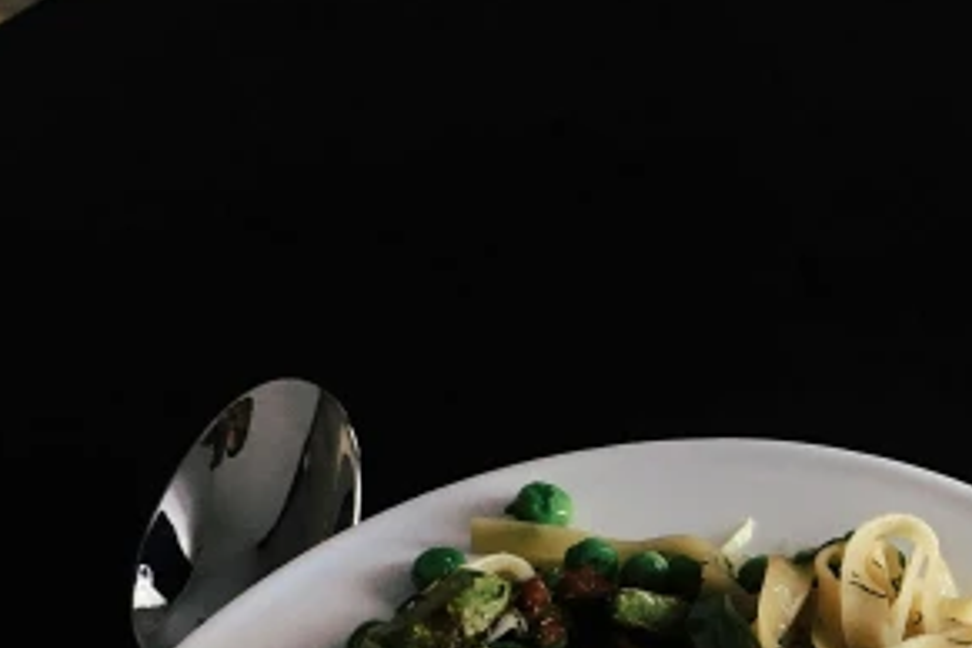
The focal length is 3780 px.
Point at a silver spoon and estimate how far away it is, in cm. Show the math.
Position in the image: (245, 506)
Endpoints: (135, 632), (335, 399)
Size in pixels = √((335 − 135)² + (632 − 399)²) = 307 px
Actual size ≈ 5.2 cm
Distance = focal length × actual size ÷ size in pixels = 3780 × 5.2 ÷ 307 = 64.0 cm
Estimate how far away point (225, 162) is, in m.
0.71
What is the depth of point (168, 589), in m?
0.63
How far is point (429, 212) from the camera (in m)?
0.71
